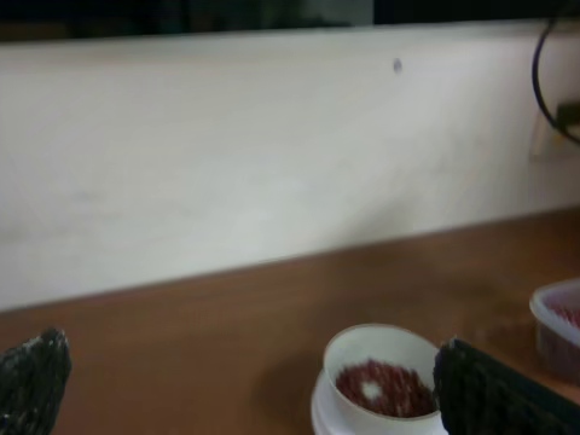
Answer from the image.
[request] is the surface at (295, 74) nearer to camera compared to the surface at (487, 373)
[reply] no
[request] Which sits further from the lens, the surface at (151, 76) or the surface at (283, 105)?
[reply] the surface at (283, 105)
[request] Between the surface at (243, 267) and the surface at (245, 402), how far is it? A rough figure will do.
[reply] 29 centimeters
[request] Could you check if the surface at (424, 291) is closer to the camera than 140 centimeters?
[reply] yes
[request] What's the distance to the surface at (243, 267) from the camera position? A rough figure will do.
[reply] 70 centimeters
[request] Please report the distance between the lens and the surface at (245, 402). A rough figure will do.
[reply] 43 centimeters
